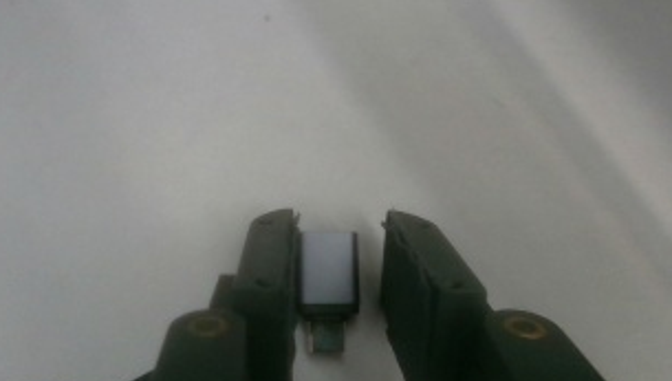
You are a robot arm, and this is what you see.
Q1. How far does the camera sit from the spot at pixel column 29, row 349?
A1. 4.0 in

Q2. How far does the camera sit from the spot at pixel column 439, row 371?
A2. 2.9 in

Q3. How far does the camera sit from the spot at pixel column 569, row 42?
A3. 5.3 in

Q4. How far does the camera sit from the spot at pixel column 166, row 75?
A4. 4.8 in

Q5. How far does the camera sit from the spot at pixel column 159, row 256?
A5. 4.3 in

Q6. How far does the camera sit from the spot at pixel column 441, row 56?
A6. 5.1 in

